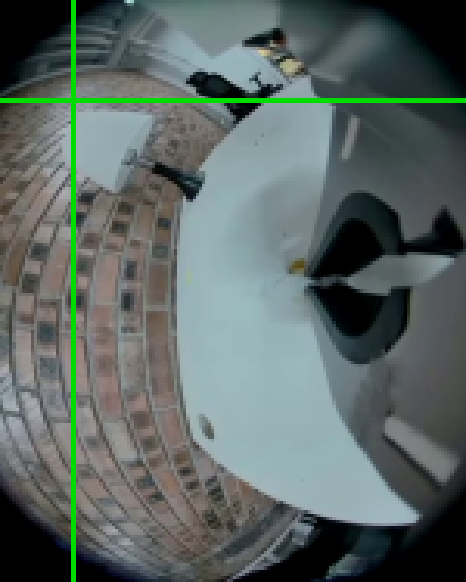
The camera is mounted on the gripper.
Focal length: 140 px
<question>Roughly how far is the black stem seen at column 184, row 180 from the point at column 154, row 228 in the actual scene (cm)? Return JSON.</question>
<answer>{"answer_cm": 16.1}</answer>
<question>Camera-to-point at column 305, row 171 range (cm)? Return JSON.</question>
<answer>{"answer_cm": 12.1}</answer>
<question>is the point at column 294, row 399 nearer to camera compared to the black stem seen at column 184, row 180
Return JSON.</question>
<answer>{"answer": true}</answer>
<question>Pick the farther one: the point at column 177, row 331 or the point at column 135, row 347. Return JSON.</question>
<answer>{"answer": "point at column 177, row 331"}</answer>
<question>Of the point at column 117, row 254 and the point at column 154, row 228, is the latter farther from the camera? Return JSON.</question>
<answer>{"answer": true}</answer>
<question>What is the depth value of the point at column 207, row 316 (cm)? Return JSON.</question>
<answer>{"answer_cm": 22.2}</answer>
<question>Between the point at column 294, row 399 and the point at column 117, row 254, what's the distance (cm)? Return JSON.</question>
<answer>{"answer_cm": 42.0}</answer>
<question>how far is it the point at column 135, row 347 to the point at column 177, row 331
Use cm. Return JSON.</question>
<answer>{"answer_cm": 10.3}</answer>
